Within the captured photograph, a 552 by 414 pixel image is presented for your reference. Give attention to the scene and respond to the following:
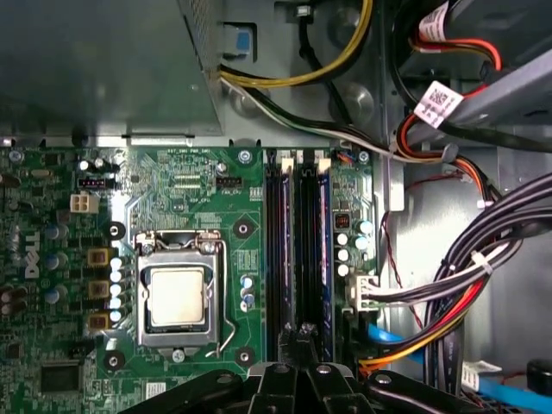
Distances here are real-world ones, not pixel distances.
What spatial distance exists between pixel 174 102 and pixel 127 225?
83mm

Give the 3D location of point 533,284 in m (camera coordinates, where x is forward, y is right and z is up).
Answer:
(0.236, 0.181, -0.051)

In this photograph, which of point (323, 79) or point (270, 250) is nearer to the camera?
point (323, 79)

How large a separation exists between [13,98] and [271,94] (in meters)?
0.136

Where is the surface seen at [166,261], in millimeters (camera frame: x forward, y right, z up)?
(195, -62, -29)

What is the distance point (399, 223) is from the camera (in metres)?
0.227

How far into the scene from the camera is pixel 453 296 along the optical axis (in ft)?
0.531

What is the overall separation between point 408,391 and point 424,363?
3.24 inches

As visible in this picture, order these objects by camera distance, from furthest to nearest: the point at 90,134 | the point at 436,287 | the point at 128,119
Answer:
the point at 90,134
the point at 128,119
the point at 436,287

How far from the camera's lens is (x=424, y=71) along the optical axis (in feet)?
0.697

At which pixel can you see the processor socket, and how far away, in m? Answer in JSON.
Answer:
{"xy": [177, 294], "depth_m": 0.194}

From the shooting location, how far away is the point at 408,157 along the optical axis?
192 millimetres

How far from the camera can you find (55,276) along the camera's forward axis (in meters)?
0.196

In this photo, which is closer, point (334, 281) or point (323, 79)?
point (323, 79)

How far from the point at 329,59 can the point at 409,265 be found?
0.478 ft

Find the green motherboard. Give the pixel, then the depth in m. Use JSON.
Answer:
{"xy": [173, 172], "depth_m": 0.203}

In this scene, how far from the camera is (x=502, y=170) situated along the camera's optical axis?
6.73 inches

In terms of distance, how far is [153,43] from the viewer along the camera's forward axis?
10.6cm

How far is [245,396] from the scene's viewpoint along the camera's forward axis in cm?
9.9
